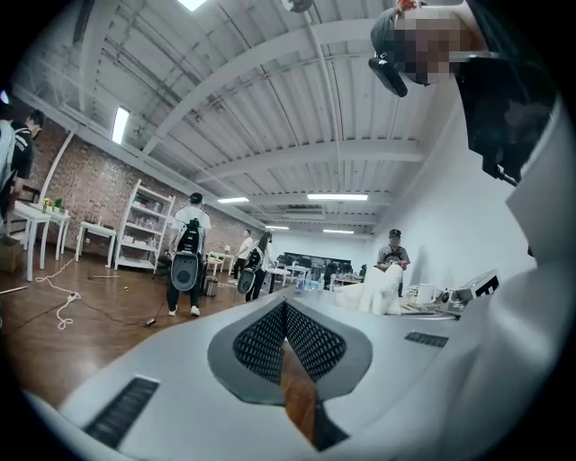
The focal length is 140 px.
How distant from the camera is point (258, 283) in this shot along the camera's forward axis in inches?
91.89

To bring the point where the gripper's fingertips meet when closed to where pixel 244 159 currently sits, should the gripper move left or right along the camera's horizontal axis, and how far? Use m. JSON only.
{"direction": "left", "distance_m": 0.882}

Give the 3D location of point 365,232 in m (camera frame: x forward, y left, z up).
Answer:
(4.692, -3.026, -0.181)

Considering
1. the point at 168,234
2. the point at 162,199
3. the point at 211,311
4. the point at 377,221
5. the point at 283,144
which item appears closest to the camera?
the point at 211,311

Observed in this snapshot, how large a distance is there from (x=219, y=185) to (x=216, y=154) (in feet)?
4.667

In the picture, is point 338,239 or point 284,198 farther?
point 338,239

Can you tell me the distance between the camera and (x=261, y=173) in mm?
3203

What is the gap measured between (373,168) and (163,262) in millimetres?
4741

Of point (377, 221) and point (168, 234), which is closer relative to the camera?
point (168, 234)

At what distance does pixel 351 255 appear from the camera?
181.50 inches

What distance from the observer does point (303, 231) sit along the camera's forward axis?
16.753ft

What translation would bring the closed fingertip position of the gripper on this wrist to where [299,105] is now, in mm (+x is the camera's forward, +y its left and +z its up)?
(1320, -170, 1672)

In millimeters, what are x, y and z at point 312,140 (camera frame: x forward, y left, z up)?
(1987, -444, 1454)

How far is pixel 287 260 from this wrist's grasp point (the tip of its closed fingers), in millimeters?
5393

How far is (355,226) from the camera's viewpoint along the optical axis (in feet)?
15.969

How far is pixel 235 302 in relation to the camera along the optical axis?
2436 millimetres

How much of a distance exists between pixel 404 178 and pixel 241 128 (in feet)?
10.664

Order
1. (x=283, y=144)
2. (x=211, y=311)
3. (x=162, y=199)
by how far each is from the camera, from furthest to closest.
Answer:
(x=162, y=199), (x=283, y=144), (x=211, y=311)

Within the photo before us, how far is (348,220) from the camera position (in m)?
4.722

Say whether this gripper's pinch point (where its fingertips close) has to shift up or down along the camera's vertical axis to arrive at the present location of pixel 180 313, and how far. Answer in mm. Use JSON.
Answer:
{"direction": "down", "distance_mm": 1143}

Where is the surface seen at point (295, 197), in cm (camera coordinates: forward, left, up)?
(388.7, -28.7, 88.8)

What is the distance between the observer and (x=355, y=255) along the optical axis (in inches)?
179.46

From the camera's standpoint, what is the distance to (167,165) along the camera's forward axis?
10.023ft

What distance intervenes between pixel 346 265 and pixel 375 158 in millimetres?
3995

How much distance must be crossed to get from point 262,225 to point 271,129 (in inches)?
158.82

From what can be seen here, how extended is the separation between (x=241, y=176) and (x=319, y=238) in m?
3.460

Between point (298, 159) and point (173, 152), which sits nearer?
point (298, 159)
